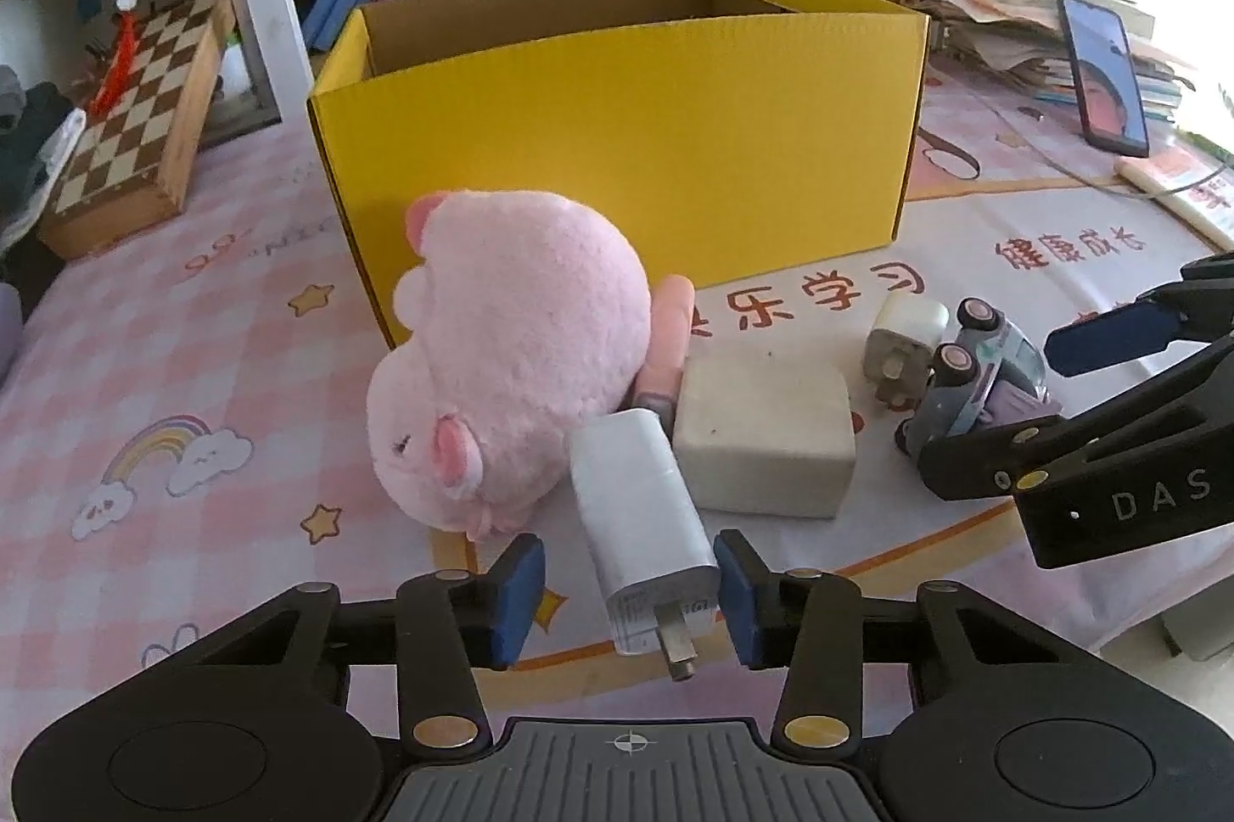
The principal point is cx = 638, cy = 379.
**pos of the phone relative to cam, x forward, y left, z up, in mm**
(397, -428, 291)

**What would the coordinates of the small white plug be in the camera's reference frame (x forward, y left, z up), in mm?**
(207, -94, 20)

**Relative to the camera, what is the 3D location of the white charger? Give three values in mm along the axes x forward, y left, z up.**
(143, -2, -31)

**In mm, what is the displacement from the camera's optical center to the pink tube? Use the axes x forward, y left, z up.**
(214, -11, 17)

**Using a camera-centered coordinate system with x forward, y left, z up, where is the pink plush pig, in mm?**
(166, 32, 11)

